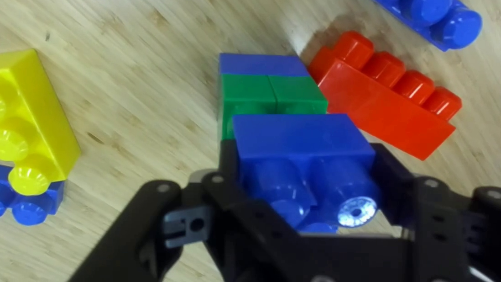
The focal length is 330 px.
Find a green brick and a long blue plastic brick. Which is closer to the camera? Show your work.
Green brick: pixel (298, 93), depth ~ 20.3 cm
Long blue plastic brick: pixel (237, 64), depth ~ 24.2 cm
Compare the depths: 20.3 < 24.2
Answer: green brick
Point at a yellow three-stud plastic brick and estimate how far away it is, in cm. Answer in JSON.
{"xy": [8, 98], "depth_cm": 21.5}
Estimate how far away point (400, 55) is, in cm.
27.4
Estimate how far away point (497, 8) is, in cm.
25.9
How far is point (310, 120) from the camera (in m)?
0.17
